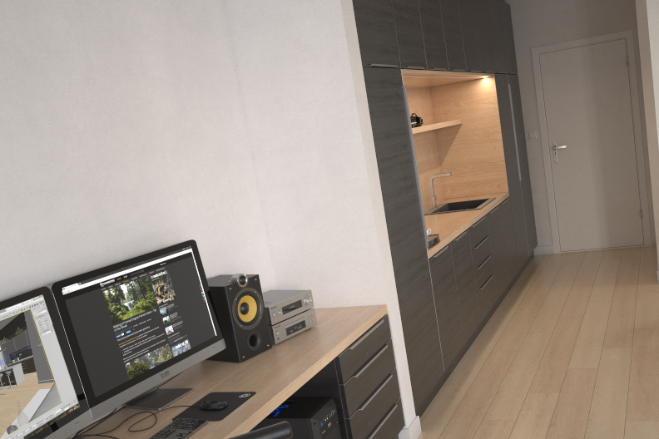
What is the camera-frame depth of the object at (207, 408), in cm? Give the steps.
Edge pixels: (177, 417), (255, 392)
Actual size parallel to the image plane ~ 28.3 cm
Size in pixels = sqrt((255 - 177)**2 + (417 - 392)**2) = 82 px
Focal length ~ 740 px
Distance from the camera = focal length * actual size / size in pixels = 740 * 28.3 / 82 = 255.4 cm
